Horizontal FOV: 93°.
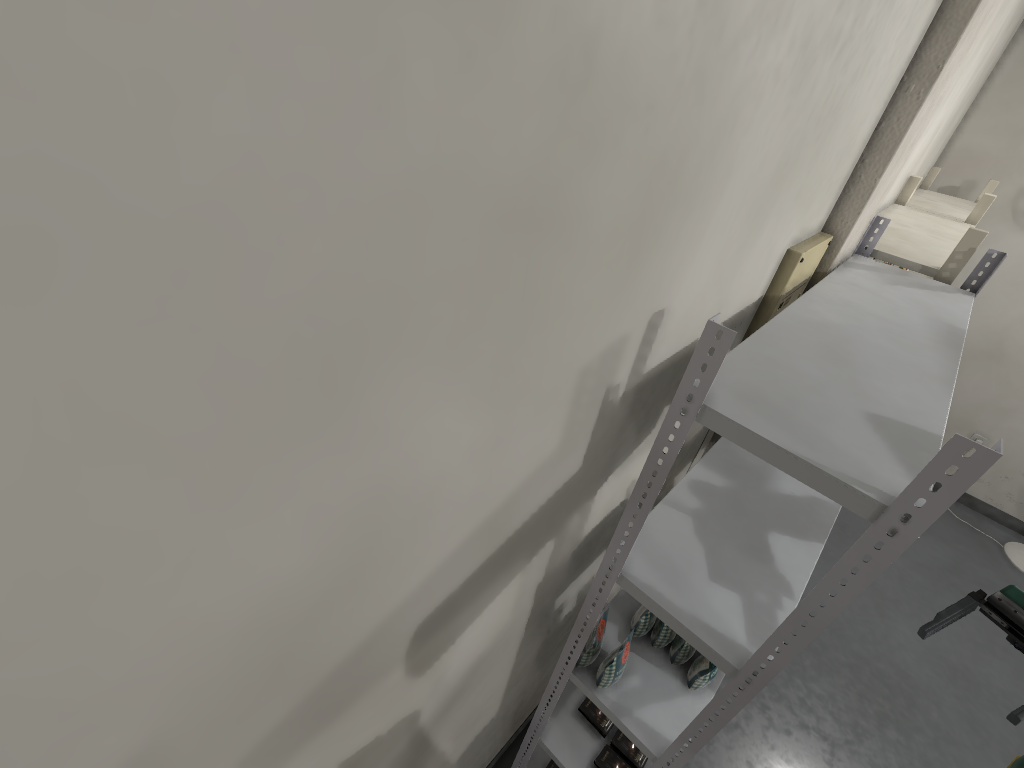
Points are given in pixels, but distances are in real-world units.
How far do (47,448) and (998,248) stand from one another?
4.00 meters

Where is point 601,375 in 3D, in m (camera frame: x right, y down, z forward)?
(0.117, -0.011, 0.631)

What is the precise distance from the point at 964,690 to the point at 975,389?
180.7 cm

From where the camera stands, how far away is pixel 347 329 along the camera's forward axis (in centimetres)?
29.1

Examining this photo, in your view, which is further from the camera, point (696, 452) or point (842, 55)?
point (696, 452)

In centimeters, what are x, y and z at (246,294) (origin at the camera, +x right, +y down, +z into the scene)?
(-12.9, -4.4, 23.6)

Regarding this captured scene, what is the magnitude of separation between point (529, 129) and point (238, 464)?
277mm

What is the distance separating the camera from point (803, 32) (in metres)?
0.56

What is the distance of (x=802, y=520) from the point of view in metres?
1.08

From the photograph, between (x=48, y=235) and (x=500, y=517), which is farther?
(x=500, y=517)

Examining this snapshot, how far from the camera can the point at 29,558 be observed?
223mm

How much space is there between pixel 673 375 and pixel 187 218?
0.82m

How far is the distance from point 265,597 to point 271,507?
9.1 centimetres

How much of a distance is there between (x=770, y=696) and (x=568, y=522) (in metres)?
1.89

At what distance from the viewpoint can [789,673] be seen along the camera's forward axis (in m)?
2.15

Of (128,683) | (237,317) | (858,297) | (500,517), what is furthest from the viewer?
(858,297)

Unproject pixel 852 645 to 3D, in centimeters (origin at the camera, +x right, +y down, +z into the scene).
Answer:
(162.4, 124.7, 230.7)

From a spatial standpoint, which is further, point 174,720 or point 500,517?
point 500,517

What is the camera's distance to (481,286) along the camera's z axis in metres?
0.36

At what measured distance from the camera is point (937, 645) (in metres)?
2.38

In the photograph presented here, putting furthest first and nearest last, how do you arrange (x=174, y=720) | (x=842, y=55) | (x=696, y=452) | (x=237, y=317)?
(x=696, y=452), (x=842, y=55), (x=174, y=720), (x=237, y=317)

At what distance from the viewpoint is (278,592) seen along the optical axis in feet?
1.20

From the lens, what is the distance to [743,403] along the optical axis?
0.68 meters
